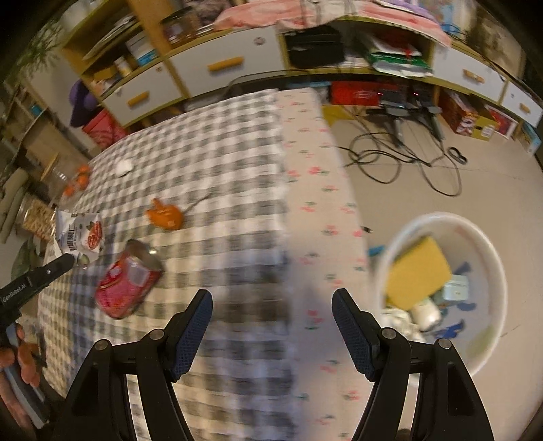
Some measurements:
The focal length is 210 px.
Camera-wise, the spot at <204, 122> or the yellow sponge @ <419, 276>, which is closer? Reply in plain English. It's the yellow sponge @ <419, 276>.
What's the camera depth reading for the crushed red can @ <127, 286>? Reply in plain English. Somewhere near 6.7 inches.
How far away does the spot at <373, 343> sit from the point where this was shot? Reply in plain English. The camera is 2.6 inches from the spot at <373, 343>.
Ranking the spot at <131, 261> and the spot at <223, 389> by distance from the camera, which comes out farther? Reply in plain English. I'd go with the spot at <131, 261>.
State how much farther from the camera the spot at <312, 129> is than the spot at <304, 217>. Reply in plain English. Estimated 1.8 inches.
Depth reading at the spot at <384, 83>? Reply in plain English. About 22.0 inches from the camera.
